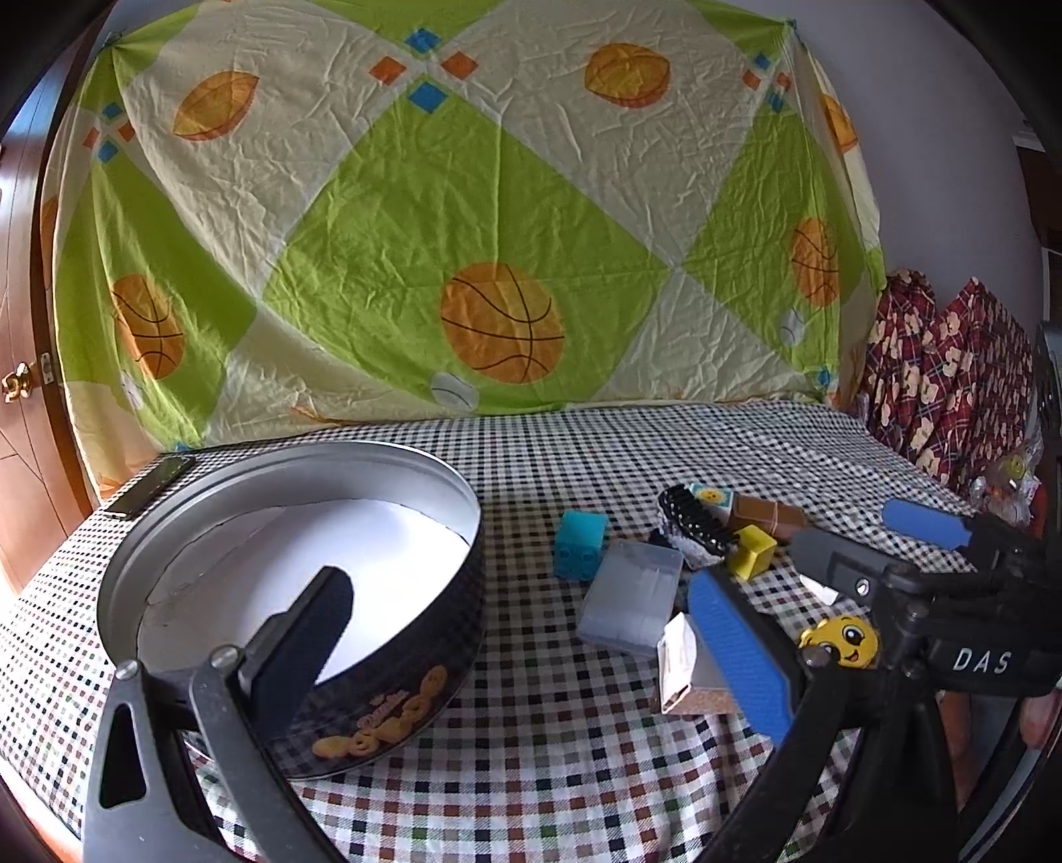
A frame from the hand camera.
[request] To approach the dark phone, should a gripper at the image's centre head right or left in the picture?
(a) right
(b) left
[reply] (b) left
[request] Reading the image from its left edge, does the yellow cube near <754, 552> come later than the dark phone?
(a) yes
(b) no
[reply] (a) yes
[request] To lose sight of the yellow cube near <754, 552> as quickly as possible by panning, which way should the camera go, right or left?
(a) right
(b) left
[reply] (b) left
